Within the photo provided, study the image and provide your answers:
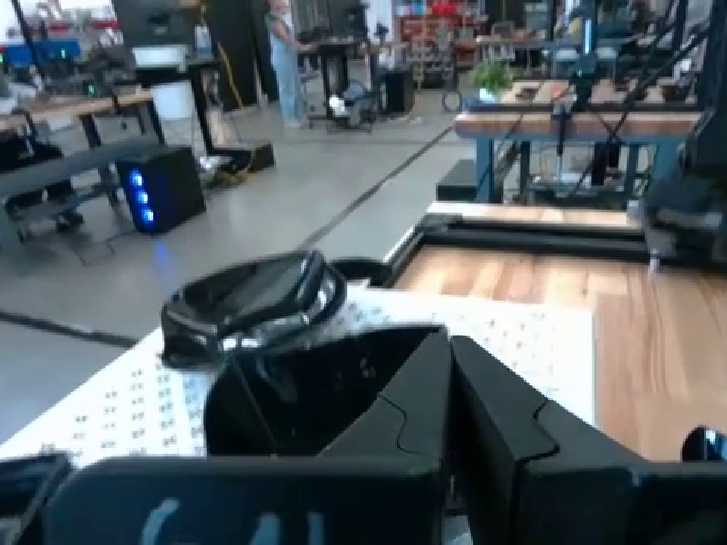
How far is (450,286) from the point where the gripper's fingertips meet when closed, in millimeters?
515

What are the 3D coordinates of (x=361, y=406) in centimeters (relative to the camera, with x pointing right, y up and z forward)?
(0.0, -5.3, 19.4)

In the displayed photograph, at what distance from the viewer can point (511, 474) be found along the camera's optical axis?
62 mm

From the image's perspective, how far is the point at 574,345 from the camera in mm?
234

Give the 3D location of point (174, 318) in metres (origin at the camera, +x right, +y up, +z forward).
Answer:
(-0.091, -0.023, 0.249)

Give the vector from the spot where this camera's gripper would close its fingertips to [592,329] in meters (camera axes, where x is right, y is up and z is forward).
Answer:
(0.099, -0.010, 0.137)

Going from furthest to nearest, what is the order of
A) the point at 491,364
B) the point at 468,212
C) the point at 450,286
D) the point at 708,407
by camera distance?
1. the point at 468,212
2. the point at 450,286
3. the point at 708,407
4. the point at 491,364

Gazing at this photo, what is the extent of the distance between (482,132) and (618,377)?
4.659 ft

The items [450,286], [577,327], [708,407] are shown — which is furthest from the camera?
[450,286]

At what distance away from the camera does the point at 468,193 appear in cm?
211.5

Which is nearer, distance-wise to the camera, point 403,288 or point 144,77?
point 403,288

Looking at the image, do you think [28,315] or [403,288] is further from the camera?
[28,315]

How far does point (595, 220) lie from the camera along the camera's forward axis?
73.8 centimetres

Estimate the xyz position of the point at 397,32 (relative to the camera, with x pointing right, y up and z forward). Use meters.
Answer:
(0.380, 2.613, 5.328)

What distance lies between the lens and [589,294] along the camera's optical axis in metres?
0.567

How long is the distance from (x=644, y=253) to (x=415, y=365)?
0.647 m

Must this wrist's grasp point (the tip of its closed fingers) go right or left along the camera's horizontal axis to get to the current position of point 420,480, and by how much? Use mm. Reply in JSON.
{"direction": "left", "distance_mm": 17}

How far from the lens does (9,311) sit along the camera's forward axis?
8.661 ft

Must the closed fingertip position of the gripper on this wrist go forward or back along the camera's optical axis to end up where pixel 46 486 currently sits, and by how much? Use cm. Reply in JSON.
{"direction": "forward", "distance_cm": 5.8}

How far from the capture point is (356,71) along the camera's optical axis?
5406mm

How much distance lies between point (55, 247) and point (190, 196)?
88.9 cm

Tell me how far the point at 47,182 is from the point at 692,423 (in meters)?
3.572

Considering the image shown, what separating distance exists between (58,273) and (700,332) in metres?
3.264

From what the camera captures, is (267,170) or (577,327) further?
(267,170)

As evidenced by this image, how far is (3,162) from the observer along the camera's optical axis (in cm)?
318.0

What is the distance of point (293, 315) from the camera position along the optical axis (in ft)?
0.784

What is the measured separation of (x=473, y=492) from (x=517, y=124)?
1.748 m
